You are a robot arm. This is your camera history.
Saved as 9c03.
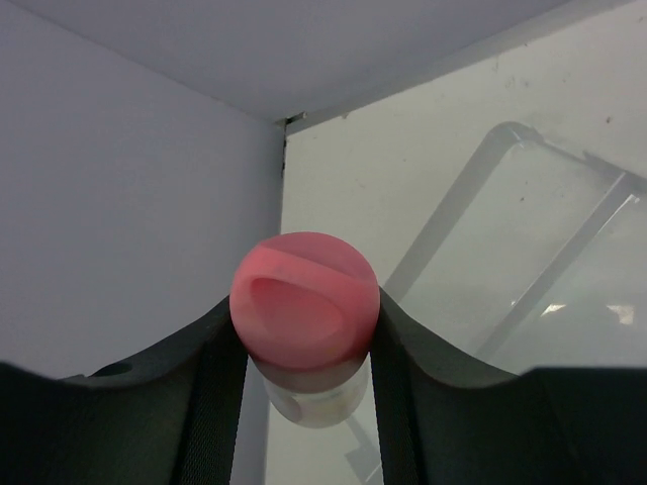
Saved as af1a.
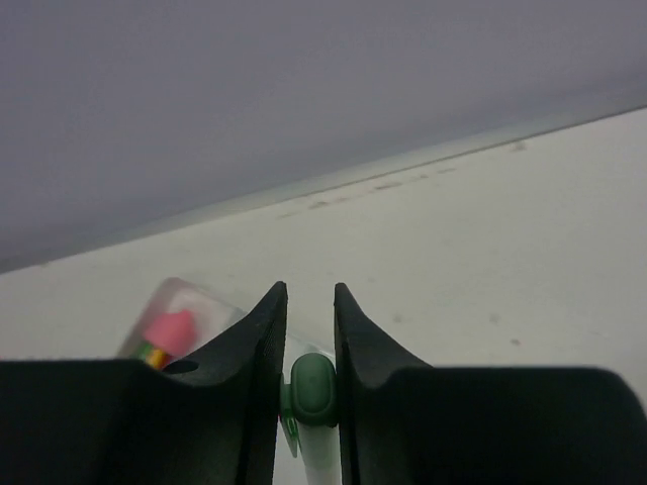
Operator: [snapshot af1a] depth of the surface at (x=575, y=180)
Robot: Roughly 0.425 m.
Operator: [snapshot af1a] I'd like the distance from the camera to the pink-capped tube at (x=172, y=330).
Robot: It's about 0.378 m away.
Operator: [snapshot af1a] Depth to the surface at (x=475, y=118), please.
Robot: Around 0.458 m.
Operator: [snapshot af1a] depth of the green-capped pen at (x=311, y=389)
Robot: Around 0.106 m.
